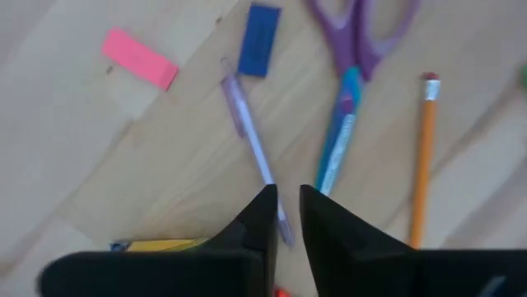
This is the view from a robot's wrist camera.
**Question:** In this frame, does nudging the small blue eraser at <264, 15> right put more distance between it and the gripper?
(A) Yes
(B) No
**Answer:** (B) No

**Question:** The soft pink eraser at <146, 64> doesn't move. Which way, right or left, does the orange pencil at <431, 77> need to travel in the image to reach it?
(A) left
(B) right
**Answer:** (A) left

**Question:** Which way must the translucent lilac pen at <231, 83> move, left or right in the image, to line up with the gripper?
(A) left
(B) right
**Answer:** (B) right

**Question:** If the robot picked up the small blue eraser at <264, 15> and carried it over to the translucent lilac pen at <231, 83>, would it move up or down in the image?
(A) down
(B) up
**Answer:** (A) down

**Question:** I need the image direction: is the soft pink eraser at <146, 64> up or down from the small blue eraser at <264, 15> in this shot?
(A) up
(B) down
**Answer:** (B) down

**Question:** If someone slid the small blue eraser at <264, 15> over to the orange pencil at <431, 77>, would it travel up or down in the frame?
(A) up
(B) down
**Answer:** (B) down

